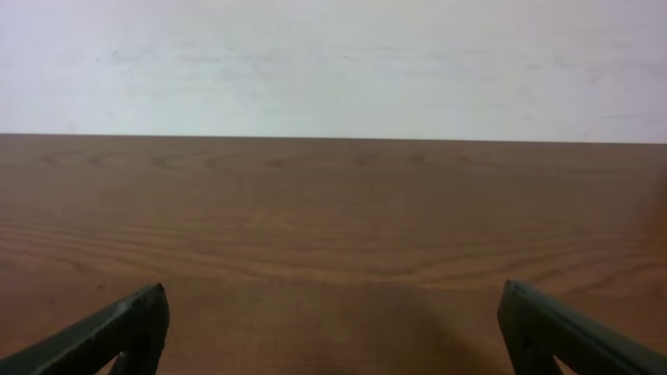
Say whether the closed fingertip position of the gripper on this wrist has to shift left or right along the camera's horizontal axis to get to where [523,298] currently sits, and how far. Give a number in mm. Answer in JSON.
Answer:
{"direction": "right", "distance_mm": 48}

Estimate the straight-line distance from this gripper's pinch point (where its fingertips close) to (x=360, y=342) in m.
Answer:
0.195

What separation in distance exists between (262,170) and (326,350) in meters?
0.308

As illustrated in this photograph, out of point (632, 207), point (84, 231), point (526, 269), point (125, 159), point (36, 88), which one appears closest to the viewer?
point (526, 269)

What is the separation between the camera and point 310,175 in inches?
19.40

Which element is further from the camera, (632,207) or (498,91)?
(498,91)

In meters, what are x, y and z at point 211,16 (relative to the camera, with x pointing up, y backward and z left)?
(0.259, -0.512, 0.182)

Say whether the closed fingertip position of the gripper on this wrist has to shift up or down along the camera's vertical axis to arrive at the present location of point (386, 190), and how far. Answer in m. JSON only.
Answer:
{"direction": "up", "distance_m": 0.029}

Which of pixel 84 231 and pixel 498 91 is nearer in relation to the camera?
pixel 84 231

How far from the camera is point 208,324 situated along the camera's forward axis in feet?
0.922

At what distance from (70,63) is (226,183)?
37.8cm

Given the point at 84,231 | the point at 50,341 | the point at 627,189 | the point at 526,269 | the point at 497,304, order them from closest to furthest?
the point at 50,341
the point at 497,304
the point at 526,269
the point at 84,231
the point at 627,189

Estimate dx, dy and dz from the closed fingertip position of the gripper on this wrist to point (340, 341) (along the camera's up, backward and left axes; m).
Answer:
(-0.088, -0.173, -0.008)

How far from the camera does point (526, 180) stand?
472mm

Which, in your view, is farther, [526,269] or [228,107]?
[228,107]

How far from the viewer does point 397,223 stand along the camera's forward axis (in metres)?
0.396

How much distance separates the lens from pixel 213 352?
26.0 cm

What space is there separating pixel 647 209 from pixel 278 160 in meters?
0.491

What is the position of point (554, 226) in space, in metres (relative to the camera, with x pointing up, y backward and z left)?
(-0.047, -0.387, -0.259)

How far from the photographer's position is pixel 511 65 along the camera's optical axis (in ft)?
1.643

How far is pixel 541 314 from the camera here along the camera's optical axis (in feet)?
0.251

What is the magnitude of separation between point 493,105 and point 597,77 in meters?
0.147

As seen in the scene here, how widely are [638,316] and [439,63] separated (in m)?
0.384

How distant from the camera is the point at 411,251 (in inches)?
13.94

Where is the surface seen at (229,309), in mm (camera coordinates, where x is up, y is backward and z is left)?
(-108, -294, 88)

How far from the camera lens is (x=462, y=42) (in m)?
0.492

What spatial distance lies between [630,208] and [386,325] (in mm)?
359
